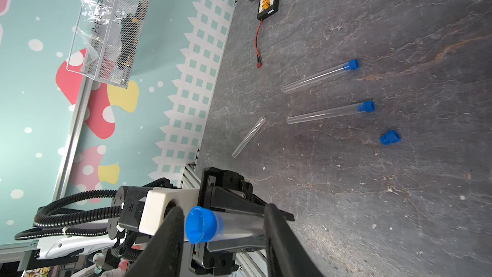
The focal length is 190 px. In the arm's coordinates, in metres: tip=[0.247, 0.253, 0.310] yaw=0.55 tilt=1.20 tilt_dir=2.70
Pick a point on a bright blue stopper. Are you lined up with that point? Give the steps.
Bright blue stopper: pixel (352, 65)
Going straight down, the gripper lands at: (403, 214)
Error right in the picture ~ 0.002 m
Error up in the picture ~ 0.222 m
Picture right, in the arm's axes = (cos(yaw), sin(yaw)) = (cos(0.55), sin(0.55)) = (0.853, 0.523)
Picture up, in the arm's axes = (-sin(yaw), cos(yaw)) = (-0.523, 0.853)
Move = error right * picture right + error up * picture up = 0.002 * (0.853, 0.523) + 0.222 * (-0.523, 0.853) = (-0.114, 0.190) m
Goal = tip + move = (0.247, 0.253) + (-0.114, 0.190) = (0.133, 0.443) m
Distance to move = sqrt((-0.114)**2 + 0.190**2) = 0.222 m
Lined up (within 0.02 m)? 0.222 >= 0.02, so no
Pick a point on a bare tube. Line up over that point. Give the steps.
Bare tube: pixel (261, 121)
Going straight down, the gripper lands at: (403, 214)
Error right in the picture ~ -0.229 m
Error up in the picture ~ 0.200 m
Picture right, in the arm's axes = (cos(yaw), sin(yaw)) = (cos(0.55), sin(0.55)) = (0.853, 0.523)
Picture up, in the arm's axes = (-sin(yaw), cos(yaw)) = (-0.523, 0.853)
Move = error right * picture right + error up * picture up = -0.229 * (0.853, 0.523) + 0.200 * (-0.523, 0.853) = (-0.300, 0.051) m
Goal = tip + move = (0.247, 0.253) + (-0.300, 0.051) = (-0.053, 0.304) m
Distance to move = sqrt((-0.300)**2 + 0.051**2) = 0.304 m
Lined up already (within 0.02 m)? 0.304 >= 0.02, so no
